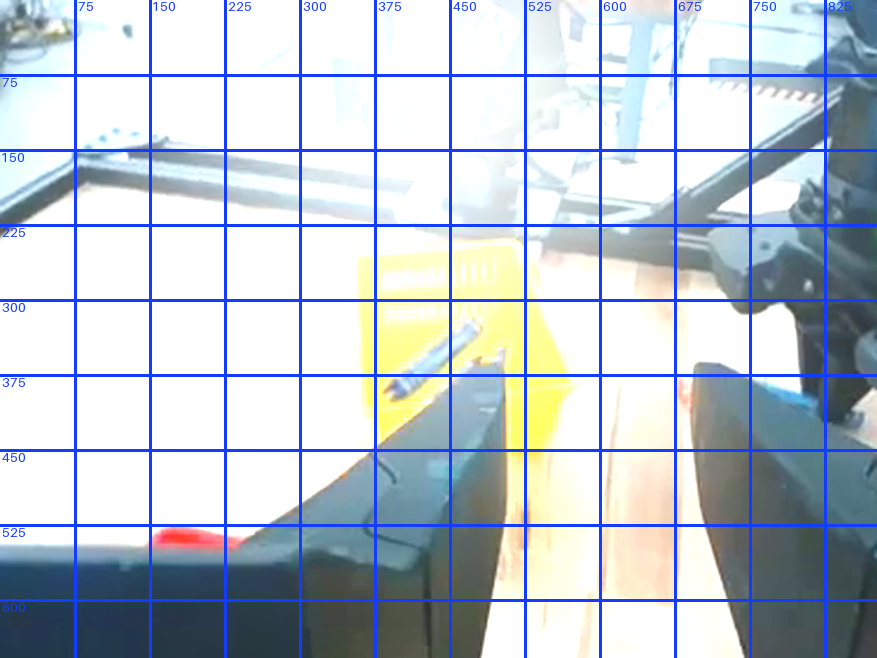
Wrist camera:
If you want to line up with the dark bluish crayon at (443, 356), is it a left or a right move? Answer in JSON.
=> {"estimate": "left"}
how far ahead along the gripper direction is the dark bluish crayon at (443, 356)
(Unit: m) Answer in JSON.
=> {"estimate_m": 0.340}
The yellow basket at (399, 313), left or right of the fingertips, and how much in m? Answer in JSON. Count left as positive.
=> {"left_m": 0.107}
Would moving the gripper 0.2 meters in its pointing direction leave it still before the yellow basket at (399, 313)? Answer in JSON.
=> {"estimate": true}
